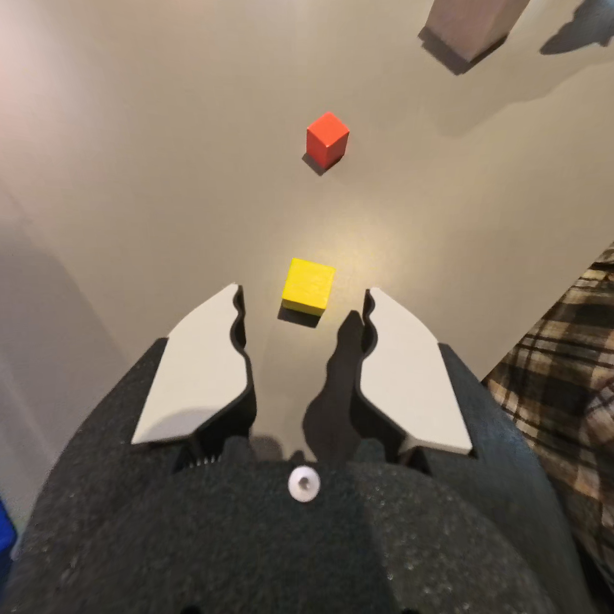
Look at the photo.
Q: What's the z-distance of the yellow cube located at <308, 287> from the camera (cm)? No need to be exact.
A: Its depth is about 14 cm.
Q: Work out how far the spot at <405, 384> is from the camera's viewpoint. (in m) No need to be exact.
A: The camera is 0.07 m from the spot at <405, 384>.
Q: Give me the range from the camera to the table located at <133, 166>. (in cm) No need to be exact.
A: The depth is 18 cm.
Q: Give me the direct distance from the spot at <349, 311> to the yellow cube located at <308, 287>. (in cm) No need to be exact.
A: That's roughly 4 cm.
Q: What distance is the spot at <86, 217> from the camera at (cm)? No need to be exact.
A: Depth: 17 cm.
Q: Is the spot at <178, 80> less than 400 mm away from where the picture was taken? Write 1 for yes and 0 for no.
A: 1
